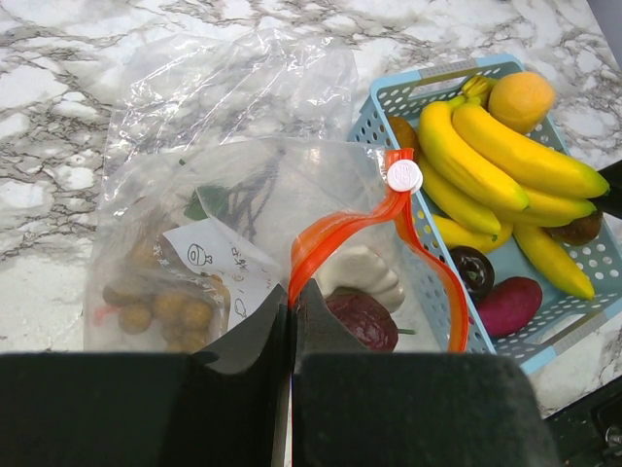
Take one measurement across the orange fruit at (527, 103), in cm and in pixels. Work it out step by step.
Real span ≈ 6.0 cm
Endpoints: (495, 84), (546, 115)
Span in the image = √((546 - 495)² + (115 - 84)²) = 60 px
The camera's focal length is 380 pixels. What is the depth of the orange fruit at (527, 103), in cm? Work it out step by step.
Distance from the camera = focal length · real span / span in the image = 380 · 6.0 / 60 = 38.0 cm
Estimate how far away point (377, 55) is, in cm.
47.3
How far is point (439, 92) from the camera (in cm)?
42.0
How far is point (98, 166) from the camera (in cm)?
33.9
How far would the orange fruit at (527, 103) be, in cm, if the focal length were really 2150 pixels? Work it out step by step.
Distance from the camera = focal length · real span / span in the image = 2150 · 6.0 / 60 = 215.0 cm
